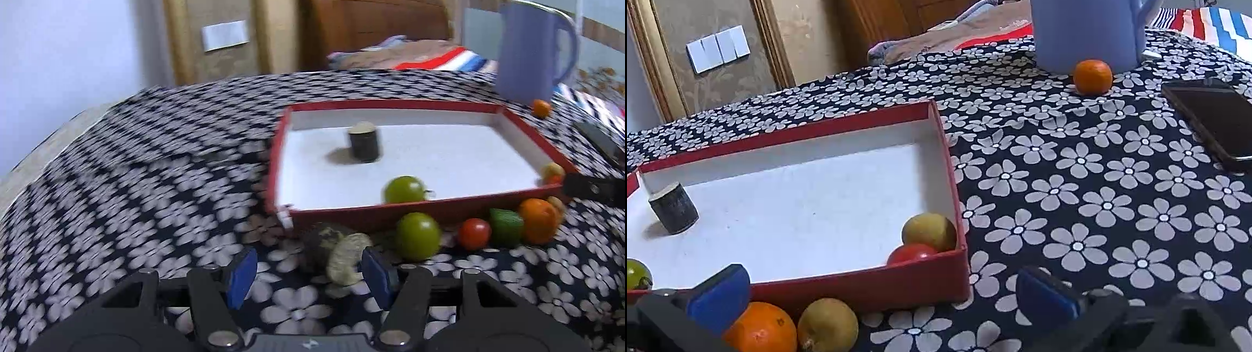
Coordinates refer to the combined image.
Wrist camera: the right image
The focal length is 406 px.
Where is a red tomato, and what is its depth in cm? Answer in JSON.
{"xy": [911, 254], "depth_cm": 19.3}
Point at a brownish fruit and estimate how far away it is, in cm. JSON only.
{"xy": [828, 331], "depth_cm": 16.9}
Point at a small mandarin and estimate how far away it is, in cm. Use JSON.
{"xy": [1092, 77], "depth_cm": 36.6}
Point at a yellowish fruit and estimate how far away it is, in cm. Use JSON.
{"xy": [930, 231], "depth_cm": 20.7}
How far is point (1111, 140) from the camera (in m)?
0.279
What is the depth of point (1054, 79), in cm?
44.5
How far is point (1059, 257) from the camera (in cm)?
19.4
